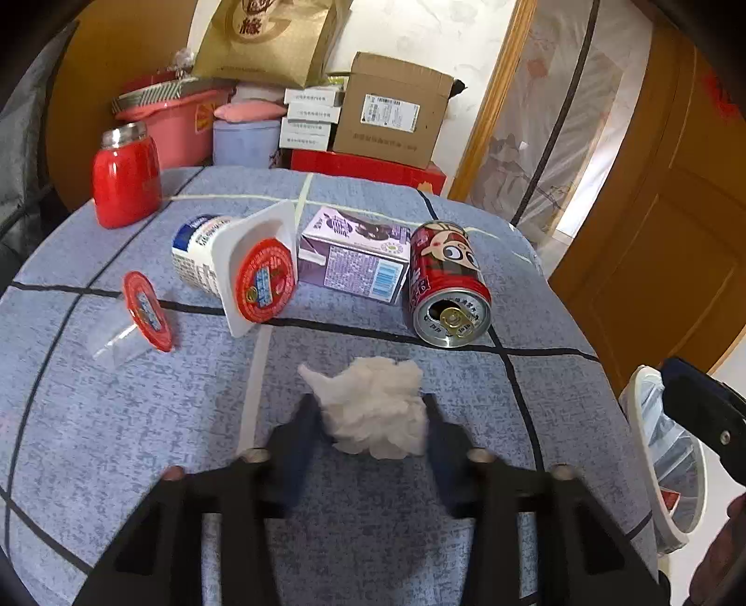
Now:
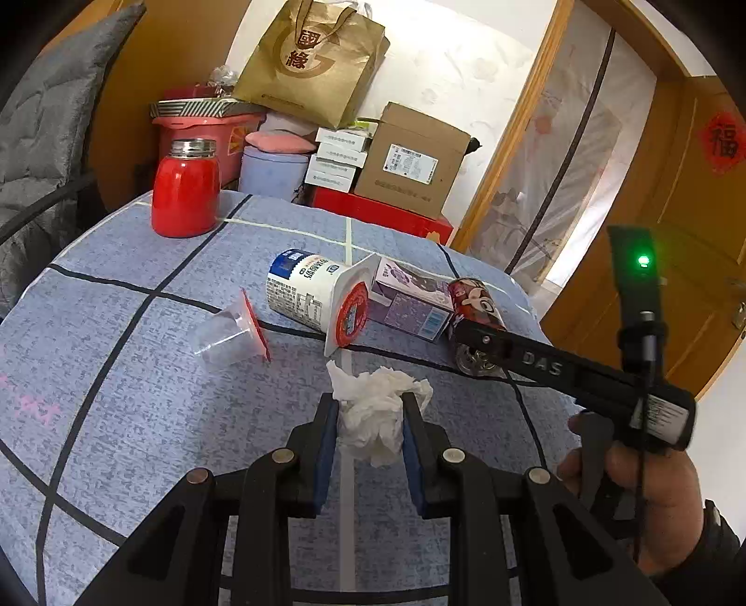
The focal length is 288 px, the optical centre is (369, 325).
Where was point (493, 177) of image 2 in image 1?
[486, 122]
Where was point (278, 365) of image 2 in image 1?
[183, 353]
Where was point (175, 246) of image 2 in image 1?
[115, 236]
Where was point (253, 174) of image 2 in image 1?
[224, 147]
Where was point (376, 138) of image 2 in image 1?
[349, 90]
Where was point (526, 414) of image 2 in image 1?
[520, 396]
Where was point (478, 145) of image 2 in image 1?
[463, 86]
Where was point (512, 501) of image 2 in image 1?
on the gripper
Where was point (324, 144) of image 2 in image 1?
[294, 105]
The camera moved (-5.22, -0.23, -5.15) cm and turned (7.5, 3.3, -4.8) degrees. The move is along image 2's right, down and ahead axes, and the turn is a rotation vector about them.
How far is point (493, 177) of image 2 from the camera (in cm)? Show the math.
Same point in image 1: (486, 122)
Lens distortion: too large to triangulate
Estimated depth: about 78.0 cm
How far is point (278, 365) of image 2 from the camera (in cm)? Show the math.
Same point in image 1: (183, 353)
Lens distortion: too large to triangulate
Estimated depth: about 17.3 cm
